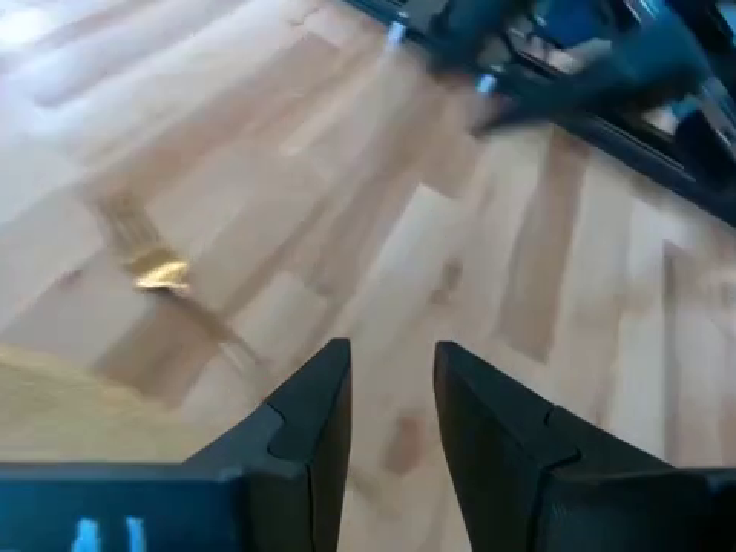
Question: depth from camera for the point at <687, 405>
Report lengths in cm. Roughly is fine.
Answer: 37 cm

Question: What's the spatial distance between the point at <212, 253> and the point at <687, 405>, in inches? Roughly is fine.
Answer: 14 in

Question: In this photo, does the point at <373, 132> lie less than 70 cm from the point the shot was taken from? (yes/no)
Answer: yes

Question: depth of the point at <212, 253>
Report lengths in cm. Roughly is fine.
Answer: 30 cm

